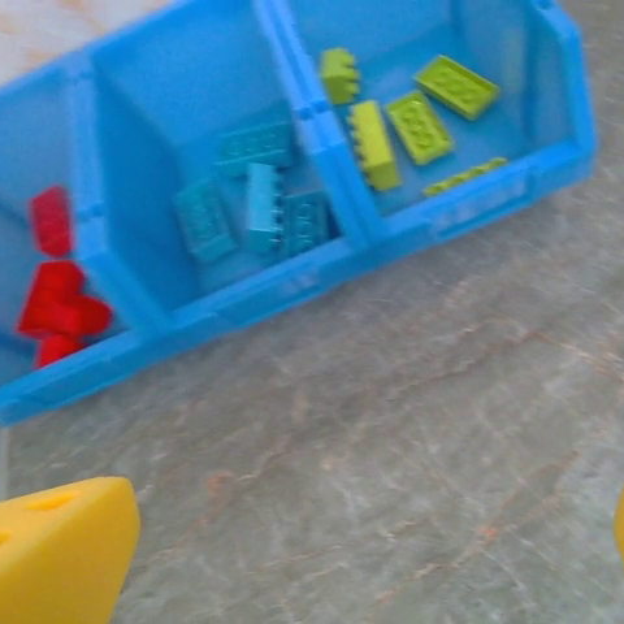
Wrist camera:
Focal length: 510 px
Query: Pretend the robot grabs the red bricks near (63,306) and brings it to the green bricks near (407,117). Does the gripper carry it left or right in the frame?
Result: right
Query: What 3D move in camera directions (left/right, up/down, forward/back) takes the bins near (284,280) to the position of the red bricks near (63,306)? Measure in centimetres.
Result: 18.5 cm left, then 1.6 cm down, then 6.7 cm forward
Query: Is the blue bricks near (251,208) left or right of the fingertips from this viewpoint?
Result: left
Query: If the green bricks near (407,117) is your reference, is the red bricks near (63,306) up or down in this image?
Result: down
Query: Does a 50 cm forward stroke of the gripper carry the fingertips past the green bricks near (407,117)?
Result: yes
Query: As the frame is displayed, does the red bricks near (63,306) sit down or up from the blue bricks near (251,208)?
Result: down
